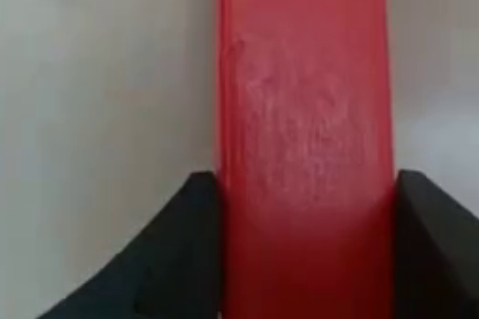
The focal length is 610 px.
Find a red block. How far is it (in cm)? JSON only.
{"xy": [305, 89], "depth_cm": 9.8}
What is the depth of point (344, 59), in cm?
9.9
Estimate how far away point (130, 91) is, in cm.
12.0
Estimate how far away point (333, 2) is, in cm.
10.0
